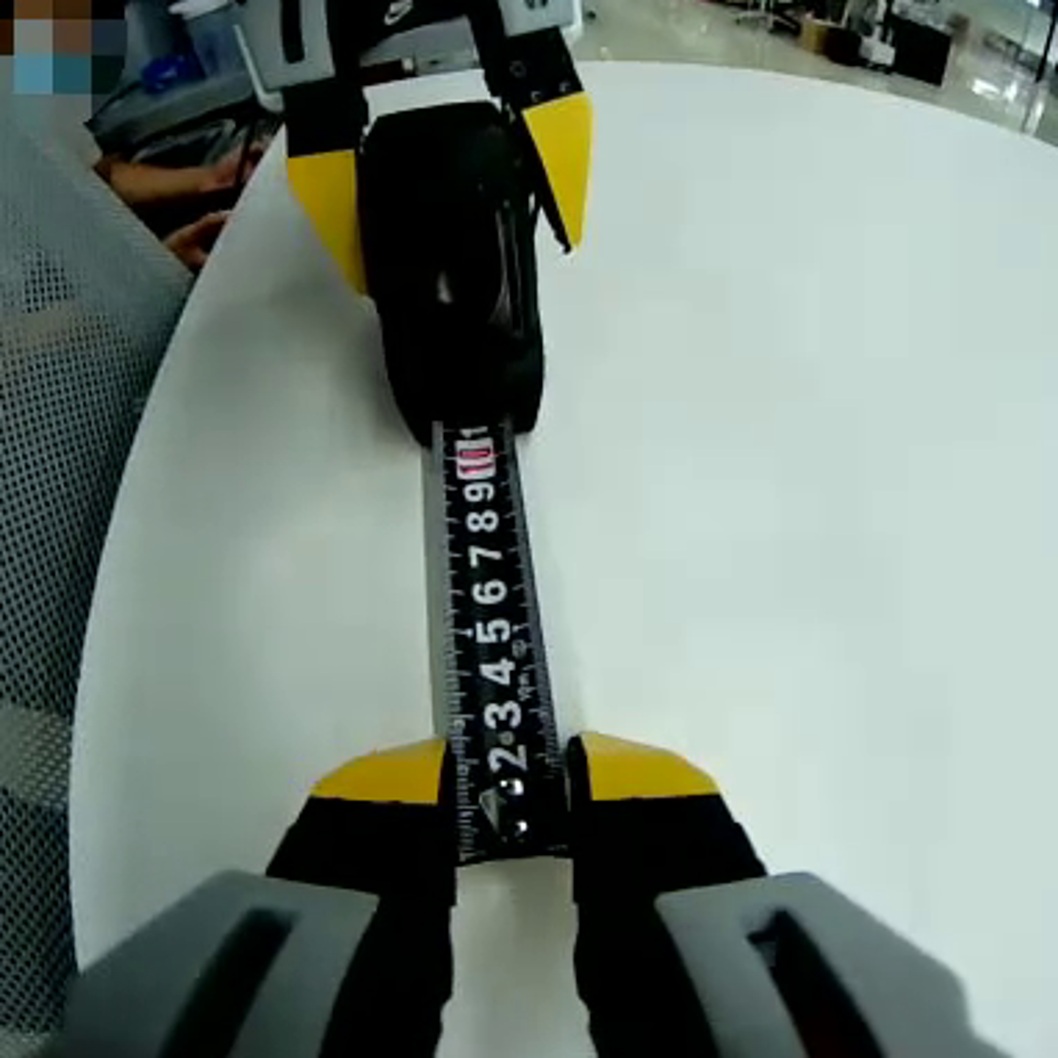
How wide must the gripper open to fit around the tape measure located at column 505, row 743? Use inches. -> ~0.8 in
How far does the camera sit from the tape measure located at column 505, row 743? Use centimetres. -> ~10.8 cm
